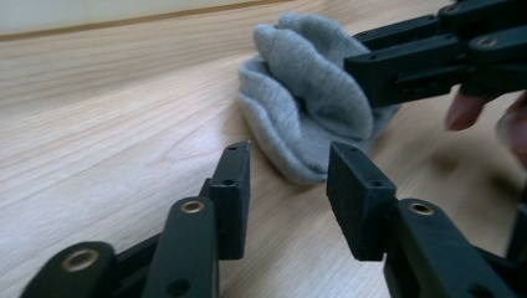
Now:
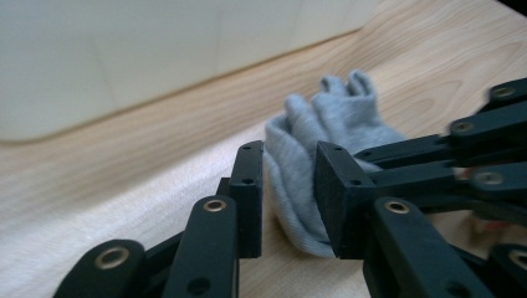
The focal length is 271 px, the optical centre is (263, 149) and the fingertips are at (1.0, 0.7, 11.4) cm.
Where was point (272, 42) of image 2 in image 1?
out of view
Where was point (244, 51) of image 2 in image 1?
out of view
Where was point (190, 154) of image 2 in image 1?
[166, 72]
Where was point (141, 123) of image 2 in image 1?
[113, 40]
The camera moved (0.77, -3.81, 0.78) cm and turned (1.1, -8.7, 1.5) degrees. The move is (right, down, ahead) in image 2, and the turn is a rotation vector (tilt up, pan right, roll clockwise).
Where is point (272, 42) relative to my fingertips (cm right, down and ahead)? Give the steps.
Match in image 1: out of view, so can't triangulate
Estimated depth ≈ 17.0 cm
Right of the camera = (x − centre x) × depth / focal length = (272 − 263) × 17.0 / 271 = 0.6 cm
Down from the camera = (y − centre y) × depth / focal length = (42 − 149) × 17.0 / 271 = -6.7 cm
Offset = (right, down, depth) − fingertips = (0.6, -6.7, 17.0) − (1.0, 0.7, 11.4) = (-0.4, -7.4, 5.6) cm
If I closed now, would that point be between the fingertips? no
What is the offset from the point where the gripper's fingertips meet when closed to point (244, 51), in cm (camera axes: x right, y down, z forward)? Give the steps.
Match in image 1: out of view, so can't triangulate
Estimated depth ≈ 16.0 cm
Right of the camera = (x − centre x) × depth / focal length = (244 − 263) × 16.0 / 271 = -1.1 cm
Down from the camera = (y − centre y) × depth / focal length = (51 − 149) × 16.0 / 271 = -5.8 cm
Offset = (right, down, depth) − fingertips = (-1.1, -5.8, 16.0) − (1.0, 0.7, 11.4) = (-2.1, -6.5, 4.6) cm
If I closed now, would that point be between the fingertips? no
